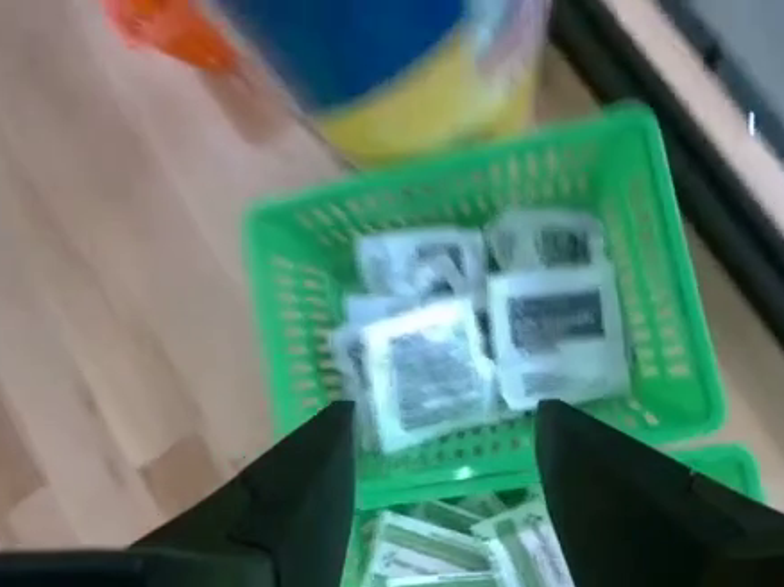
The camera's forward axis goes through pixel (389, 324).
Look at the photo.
Please determine the vector pointing from the gripper's fingertips to the white packet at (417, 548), with components in meters along the camera axes (x right, y down, z forward).
[-0.003, 0.069, 0.111]
